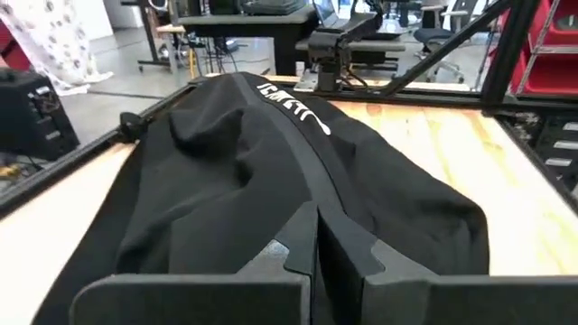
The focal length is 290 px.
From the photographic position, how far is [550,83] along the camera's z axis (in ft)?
6.777

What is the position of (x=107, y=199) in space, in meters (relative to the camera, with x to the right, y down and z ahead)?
(-0.255, 0.048, 0.401)

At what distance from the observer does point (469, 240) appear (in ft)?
0.756

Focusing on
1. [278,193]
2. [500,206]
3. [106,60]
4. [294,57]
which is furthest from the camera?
[106,60]

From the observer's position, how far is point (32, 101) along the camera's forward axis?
2.066 m

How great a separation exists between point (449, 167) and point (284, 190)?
39.8cm

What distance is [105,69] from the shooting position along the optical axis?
4.507 m

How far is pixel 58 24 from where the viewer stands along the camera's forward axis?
132.27 inches

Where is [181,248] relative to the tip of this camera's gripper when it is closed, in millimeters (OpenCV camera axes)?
(-71, 28, 53)

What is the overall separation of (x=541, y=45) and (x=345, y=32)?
6.838 feet

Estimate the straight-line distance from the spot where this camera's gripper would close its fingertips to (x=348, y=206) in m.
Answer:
0.062

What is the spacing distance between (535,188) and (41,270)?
64.5 centimetres

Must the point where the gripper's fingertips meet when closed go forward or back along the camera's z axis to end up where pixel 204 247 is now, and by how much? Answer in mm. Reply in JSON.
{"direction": "forward", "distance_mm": 46}

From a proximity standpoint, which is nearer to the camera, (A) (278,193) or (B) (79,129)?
(A) (278,193)

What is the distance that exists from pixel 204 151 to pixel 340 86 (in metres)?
0.508

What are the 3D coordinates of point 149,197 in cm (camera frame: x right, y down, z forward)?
(-16.8, 3.8, 34.5)

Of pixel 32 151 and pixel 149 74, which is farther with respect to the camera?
pixel 149 74

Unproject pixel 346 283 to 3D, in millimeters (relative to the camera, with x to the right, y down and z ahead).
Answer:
(13, 28, 70)

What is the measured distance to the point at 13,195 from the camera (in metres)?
0.409

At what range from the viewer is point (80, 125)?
285.3 centimetres

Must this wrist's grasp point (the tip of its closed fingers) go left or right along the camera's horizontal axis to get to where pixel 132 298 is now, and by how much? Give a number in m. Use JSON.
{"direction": "left", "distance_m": 0.029}

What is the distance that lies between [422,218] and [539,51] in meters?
2.472

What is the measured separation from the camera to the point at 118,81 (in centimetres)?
402.4

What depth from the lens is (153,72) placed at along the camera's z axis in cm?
432.6

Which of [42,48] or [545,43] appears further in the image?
[42,48]

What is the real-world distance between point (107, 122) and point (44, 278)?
308.7cm

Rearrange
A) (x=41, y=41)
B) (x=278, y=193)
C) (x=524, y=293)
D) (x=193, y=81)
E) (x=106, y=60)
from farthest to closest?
(x=106, y=60)
(x=41, y=41)
(x=193, y=81)
(x=278, y=193)
(x=524, y=293)
